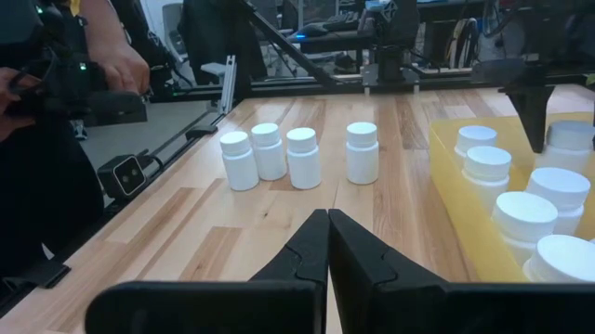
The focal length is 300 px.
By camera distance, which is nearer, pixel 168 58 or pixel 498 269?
pixel 498 269

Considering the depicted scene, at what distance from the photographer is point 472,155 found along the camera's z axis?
0.276m

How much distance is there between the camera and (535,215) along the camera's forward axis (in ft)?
0.659

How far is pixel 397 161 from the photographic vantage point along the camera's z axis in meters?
0.422

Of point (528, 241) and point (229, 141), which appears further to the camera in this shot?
point (229, 141)

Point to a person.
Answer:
(118, 61)

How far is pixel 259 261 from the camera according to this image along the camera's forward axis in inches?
11.43

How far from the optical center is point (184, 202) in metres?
0.391

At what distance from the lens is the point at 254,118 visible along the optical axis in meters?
0.641

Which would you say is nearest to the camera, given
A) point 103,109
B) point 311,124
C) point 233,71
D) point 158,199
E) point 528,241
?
point 528,241

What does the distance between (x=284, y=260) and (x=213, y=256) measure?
0.258m

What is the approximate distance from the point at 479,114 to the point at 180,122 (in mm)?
621

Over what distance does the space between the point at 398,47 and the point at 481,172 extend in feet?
1.539

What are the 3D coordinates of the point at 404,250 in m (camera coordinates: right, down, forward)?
(0.098, 0.077, 0.281)

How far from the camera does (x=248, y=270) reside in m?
0.282

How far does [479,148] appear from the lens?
284 millimetres

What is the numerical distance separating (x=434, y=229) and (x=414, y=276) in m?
0.269

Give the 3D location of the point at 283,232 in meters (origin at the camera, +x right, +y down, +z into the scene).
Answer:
(-0.018, 0.068, 0.322)
